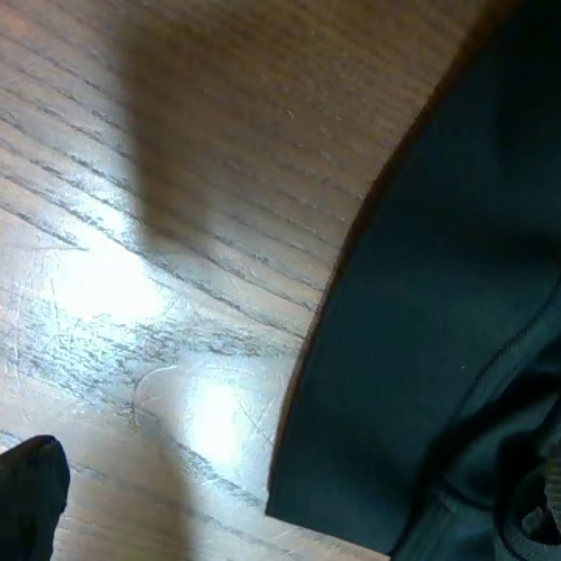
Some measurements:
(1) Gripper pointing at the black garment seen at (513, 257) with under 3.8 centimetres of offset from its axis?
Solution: No
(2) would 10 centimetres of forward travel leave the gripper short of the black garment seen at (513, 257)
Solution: No
